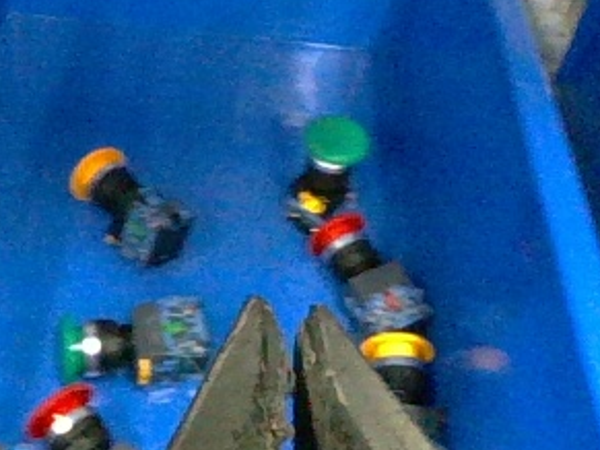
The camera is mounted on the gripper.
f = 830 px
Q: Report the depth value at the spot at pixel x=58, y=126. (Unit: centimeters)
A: about 59.1 cm
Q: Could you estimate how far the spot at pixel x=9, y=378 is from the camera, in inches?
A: about 17.1 in
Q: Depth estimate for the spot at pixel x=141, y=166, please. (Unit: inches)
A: about 22.6 in
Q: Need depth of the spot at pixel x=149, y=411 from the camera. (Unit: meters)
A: about 0.436 m
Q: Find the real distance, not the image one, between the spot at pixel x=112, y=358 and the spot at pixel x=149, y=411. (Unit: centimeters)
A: about 3.4 cm
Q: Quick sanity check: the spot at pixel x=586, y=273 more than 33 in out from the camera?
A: no
